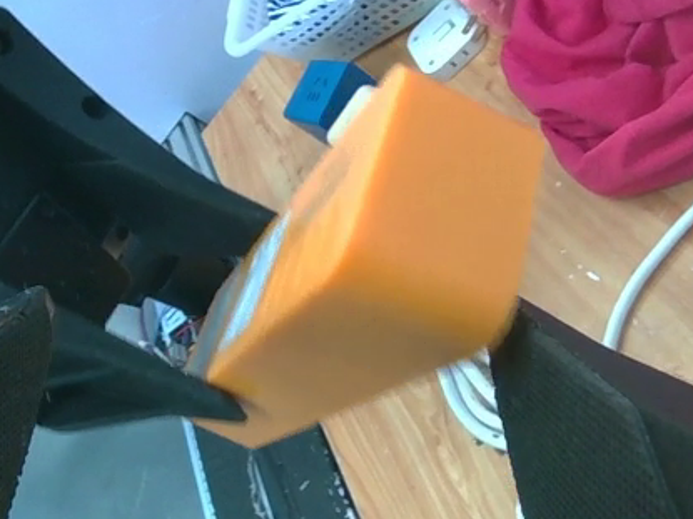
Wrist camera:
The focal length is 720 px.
The distance between the lens and the point at <638, 161> is 38.5 cm.
The photo places the point at <358, 312> at a depth of 12.3 cm.
In this photo, of the point at <553, 60> and the point at <361, 117>, the more distant one is the point at <553, 60>.
From where the picture was taken, the point at <563, 478> is about 10.7 cm away.
For the point at <503, 416> versus the point at <491, 393>, the deeper object is the point at <491, 393>.
